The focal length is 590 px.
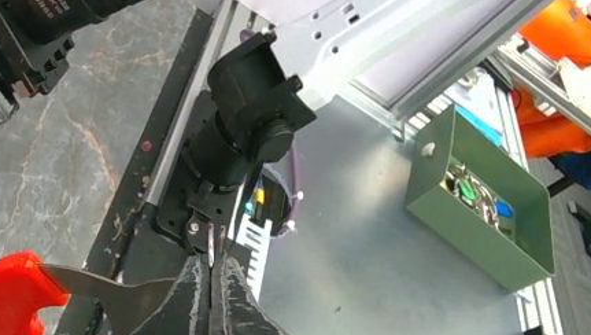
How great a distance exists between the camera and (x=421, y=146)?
2.769 ft

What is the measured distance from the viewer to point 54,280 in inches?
6.17

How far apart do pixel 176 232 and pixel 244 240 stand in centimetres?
7.9

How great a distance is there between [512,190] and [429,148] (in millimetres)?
192

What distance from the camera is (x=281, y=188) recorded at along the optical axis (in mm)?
636

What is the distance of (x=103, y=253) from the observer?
46.4cm

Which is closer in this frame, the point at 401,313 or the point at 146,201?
the point at 146,201

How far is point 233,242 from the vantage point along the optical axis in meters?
0.549

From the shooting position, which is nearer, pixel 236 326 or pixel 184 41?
pixel 236 326

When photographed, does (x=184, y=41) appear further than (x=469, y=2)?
Yes

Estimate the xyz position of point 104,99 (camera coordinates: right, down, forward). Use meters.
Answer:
(-0.184, -0.066, 0.555)

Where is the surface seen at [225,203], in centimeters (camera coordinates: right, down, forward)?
(-6.8, 3.5, 56.1)

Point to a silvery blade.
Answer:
(109, 291)

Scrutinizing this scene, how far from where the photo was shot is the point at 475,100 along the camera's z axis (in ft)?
3.549

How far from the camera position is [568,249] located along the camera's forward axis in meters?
2.915

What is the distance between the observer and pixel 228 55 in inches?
19.38

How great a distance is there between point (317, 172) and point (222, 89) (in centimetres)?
23.1

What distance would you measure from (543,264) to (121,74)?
57.5cm
